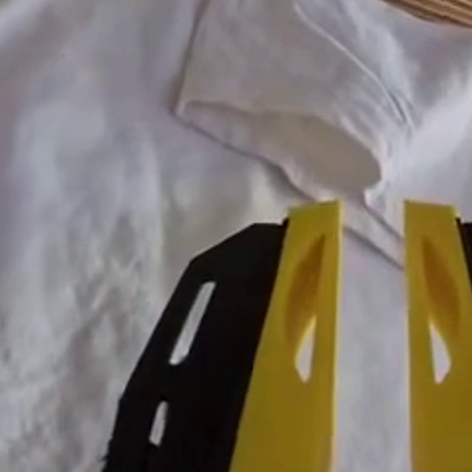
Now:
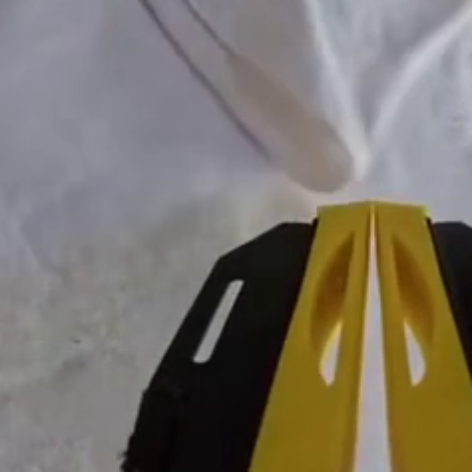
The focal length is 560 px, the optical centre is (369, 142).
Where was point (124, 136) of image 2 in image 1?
[349, 414]
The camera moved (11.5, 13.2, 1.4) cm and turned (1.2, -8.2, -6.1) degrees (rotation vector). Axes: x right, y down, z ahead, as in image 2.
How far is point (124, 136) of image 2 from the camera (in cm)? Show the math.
Match in image 1: (349, 414)
Lens distortion: too large to triangulate
Depth by eye: about 22.3 cm
